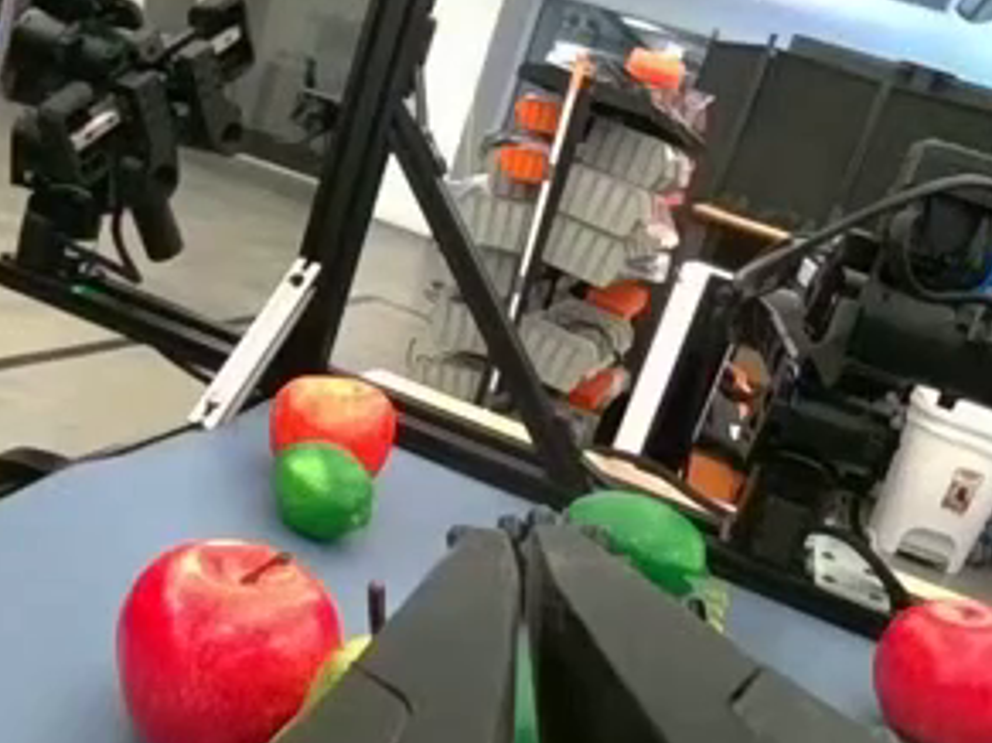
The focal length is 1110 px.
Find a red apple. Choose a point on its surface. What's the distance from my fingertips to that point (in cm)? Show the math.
Where the fingertips would meet: pixel (516, 565), depth ≈ 10.9 cm
Red apple: pixel (226, 618), depth ≈ 36.8 cm
Forward = object depth − fingertip depth = 36.8 − 10.9 = 25.9 cm
Right of the fingertips ≈ -7.1 cm
Down from the fingertips ≈ 6.2 cm
Total distance = √(forward² + right² + down²) = √(25.9² + (-7.1)² + 6.2²) = 27.6 cm
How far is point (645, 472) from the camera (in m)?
0.858
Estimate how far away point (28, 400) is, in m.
2.939
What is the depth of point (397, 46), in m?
0.749
